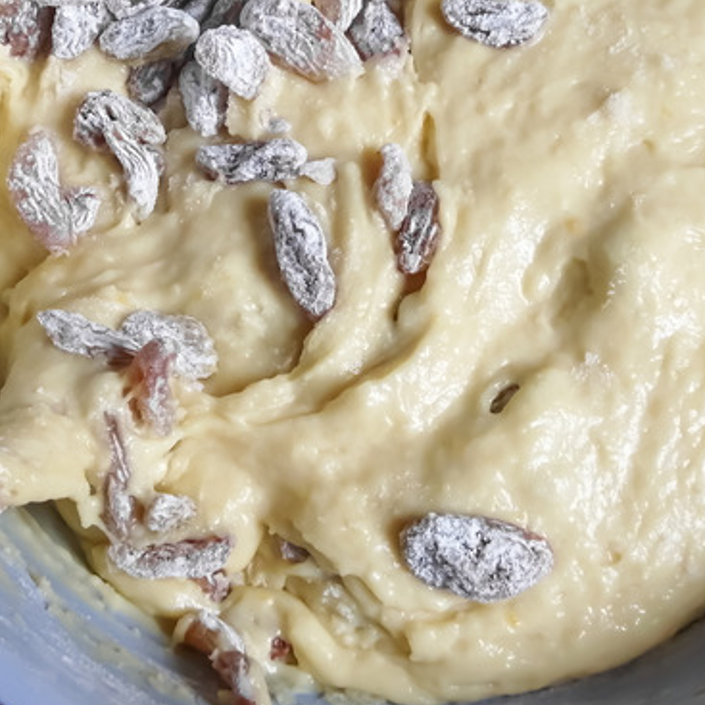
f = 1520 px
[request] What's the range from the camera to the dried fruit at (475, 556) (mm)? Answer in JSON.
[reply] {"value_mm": 213}
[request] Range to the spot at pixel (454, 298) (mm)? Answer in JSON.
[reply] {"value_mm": 224}
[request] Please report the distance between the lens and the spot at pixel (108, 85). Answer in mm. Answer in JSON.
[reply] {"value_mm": 244}
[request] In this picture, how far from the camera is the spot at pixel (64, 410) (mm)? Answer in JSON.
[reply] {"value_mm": 218}
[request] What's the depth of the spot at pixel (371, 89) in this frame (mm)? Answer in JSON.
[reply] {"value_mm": 236}
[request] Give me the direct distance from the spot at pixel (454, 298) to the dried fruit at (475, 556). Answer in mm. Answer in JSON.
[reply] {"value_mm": 38}
